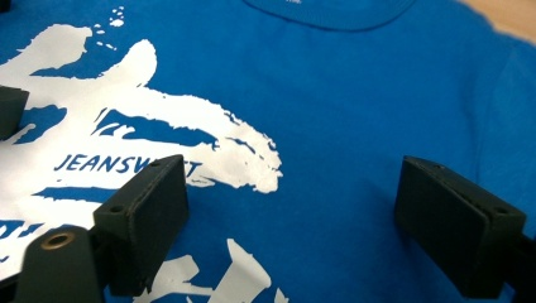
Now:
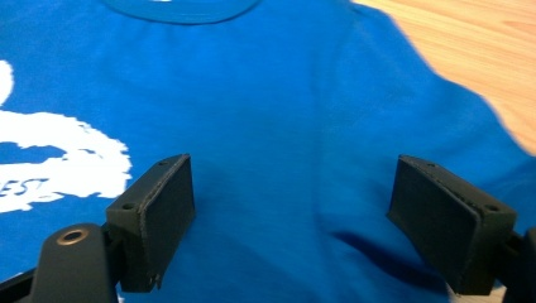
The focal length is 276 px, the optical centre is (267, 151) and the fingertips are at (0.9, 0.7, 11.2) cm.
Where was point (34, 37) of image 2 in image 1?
[175, 21]
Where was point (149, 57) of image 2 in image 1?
[289, 56]
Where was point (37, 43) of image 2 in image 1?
[178, 27]
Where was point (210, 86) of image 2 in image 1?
[353, 94]
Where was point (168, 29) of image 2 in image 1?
[307, 31]
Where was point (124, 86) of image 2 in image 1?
[266, 80]
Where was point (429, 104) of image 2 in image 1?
out of view
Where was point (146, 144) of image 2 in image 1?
[293, 143]
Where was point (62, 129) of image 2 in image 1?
[208, 115]
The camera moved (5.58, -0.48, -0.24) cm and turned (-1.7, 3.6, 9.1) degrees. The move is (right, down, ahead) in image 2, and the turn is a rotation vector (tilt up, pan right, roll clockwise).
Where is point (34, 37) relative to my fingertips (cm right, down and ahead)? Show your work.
Match in image 1: (175, 21)
Lens distortion: small
Corrected for the turn = (175, 21) rotated by (1.7, -3.6, -9.1) degrees = (133, 26)
Disparity in x = 133 - 34 = 99 px
Pixels from centre = 133 - 267 = -134 px
Depth = (focal length * move right - pixels from centre * move ahead) / disparity = (276 * 5.58 - (-134) * (-0.24)) / 99 = (1540.08 - 32.16) / 99 = 1507.92 / 99 = 15.2 cm
Right of the camera = (x - centre x) * depth / focal length = (34 - 267) * 15.2 / 276 = -12.8 cm
Down from the camera = (y - centre y) * depth / focal length = (37 - 151) * 15.2 / 276 = -6.3 cm
From the fingertips = (right, down, depth) - fingertips = (-12.8, -6.3, 15.2) - (0.9, 0.7, 11.2) = (-13.7, -7.0, 4.0) cm
Between the fingers? no
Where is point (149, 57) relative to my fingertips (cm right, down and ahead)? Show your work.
Match in image 1: (289, 56)
Lens distortion: small
Corrected for the turn = (289, 56) rotated by (1.7, -3.6, -9.1) degrees = (256, 46)
Disparity in x = 256 - 149 = 107 px
Pixels from centre = 256 - 267 = -11 px
Depth = (focal length * move right - pixels from centre * move ahead) / disparity = (276 * 5.58 - (-11) * (-0.24)) / 107 = (1540.08 - 2.64) / 107 = 1537.44 / 107 = 14.4 cm
Right of the camera = (x - centre x) * depth / focal length = (149 - 267) * 14.4 / 276 = -6.2 cm
Down from the camera = (y - centre y) * depth / focal length = (57 - 151) * 14.4 / 276 = -4.9 cm
From the fingertips = (right, down, depth) - fingertips = (-6.2, -4.9, 14.4) - (0.9, 0.7, 11.2) = (-7.1, -5.6, 3.2) cm
Between the fingers? no
